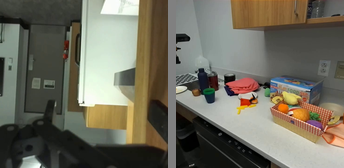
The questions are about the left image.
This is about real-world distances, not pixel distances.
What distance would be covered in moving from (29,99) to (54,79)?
0.823 meters

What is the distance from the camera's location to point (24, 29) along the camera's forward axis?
437.3cm

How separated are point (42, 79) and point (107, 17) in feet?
10.090

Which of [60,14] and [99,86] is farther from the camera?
[60,14]

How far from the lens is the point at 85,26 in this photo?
1585 millimetres

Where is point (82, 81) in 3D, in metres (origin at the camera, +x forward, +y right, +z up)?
(1.548, -0.020, 0.024)

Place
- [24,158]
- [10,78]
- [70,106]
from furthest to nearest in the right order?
[10,78], [70,106], [24,158]

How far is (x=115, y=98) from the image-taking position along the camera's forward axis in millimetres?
1552

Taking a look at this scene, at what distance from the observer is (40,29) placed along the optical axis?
174.65 inches

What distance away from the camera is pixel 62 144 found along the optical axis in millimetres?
87

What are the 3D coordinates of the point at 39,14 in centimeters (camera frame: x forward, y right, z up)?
(376.8, -99.3, 156.6)

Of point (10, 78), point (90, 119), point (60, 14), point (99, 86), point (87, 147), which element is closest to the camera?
point (87, 147)

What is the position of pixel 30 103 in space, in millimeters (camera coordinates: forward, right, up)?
(4316, -1380, -498)

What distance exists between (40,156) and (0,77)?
174.46 inches

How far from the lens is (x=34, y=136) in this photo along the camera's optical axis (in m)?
0.109

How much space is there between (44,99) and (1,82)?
1155mm

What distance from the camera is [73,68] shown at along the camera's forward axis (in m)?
3.192

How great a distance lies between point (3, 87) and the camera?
4.035 m

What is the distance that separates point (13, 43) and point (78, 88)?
3.176 meters

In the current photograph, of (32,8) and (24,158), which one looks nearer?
(24,158)

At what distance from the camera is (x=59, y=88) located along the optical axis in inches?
170.65

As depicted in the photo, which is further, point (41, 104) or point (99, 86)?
point (41, 104)

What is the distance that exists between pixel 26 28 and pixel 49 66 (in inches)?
47.54
